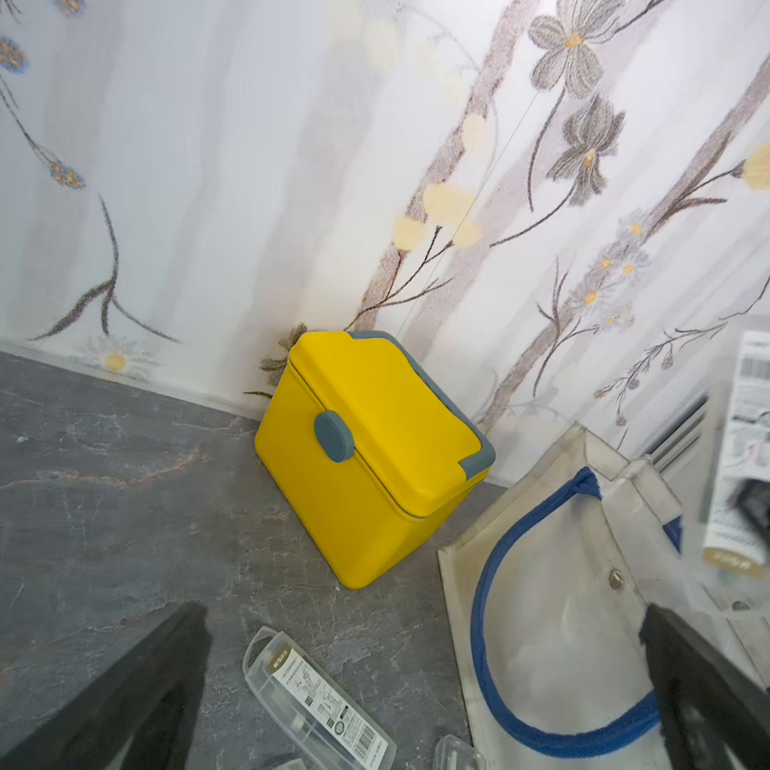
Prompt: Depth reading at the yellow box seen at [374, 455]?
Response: 38 cm

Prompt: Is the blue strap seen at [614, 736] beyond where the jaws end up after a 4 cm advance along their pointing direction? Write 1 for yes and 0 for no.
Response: 1

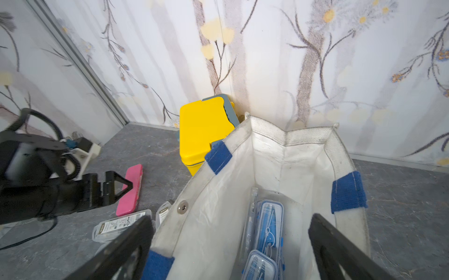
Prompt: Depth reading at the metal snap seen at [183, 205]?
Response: 19 cm

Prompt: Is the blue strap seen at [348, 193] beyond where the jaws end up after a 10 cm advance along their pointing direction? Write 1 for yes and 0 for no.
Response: 0

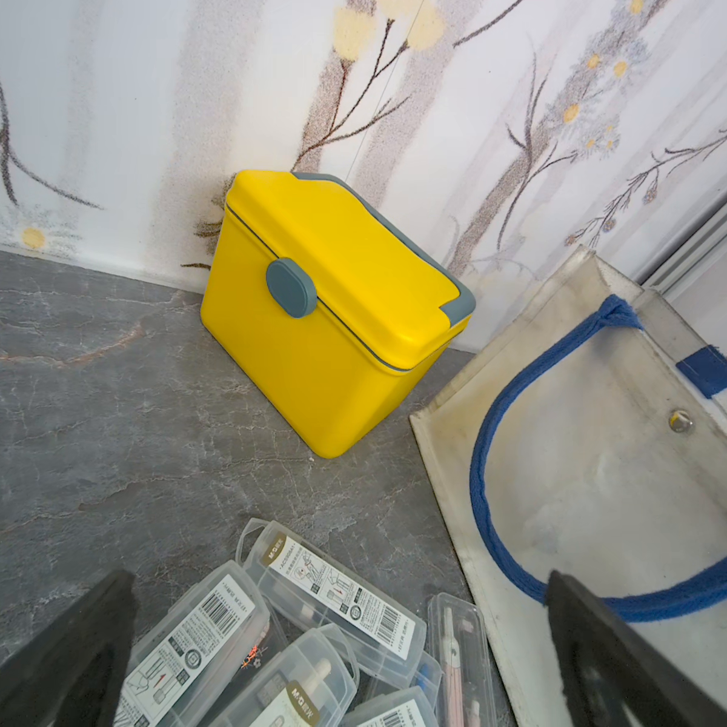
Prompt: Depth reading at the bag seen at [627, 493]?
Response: 25 cm

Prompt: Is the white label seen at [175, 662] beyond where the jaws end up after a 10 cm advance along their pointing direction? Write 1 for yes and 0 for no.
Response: 0

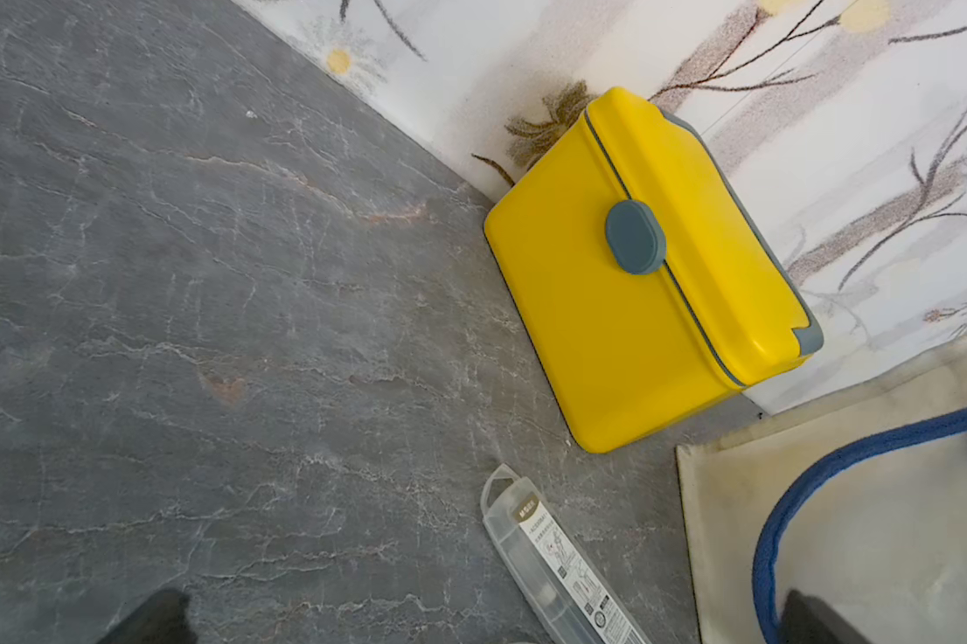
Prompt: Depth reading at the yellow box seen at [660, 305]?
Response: 37 cm

